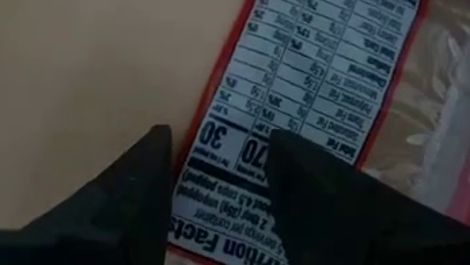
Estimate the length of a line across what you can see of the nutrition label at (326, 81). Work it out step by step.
Physical size ≈ 4.2 cm
Opposite edges: (236, 41), (380, 105)
Apparent size = √((380 - 236)² + (105 - 41)²) = 158 px
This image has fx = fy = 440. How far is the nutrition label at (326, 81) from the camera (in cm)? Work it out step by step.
Depth = focal length × physical size / apparent size = 440 × 4.2 / 158 = 11.7 cm
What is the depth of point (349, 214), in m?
0.066
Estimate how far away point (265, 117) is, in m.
0.110
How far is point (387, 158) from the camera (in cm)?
11.5
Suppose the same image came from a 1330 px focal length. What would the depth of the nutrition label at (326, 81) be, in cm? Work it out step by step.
Depth = focal length × physical size / apparent size = 1330 × 4.2 / 158 = 35.4 cm
